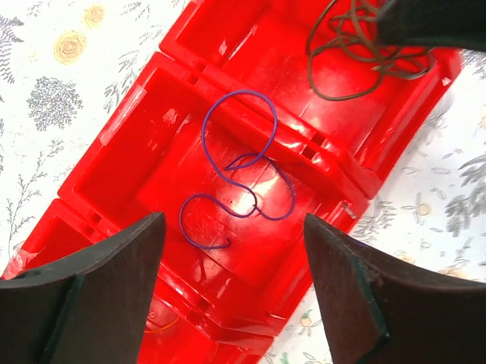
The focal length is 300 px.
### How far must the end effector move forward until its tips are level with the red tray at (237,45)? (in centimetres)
18.6

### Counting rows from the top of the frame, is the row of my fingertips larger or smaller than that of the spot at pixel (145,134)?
larger

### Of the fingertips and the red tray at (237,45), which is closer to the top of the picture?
the red tray at (237,45)

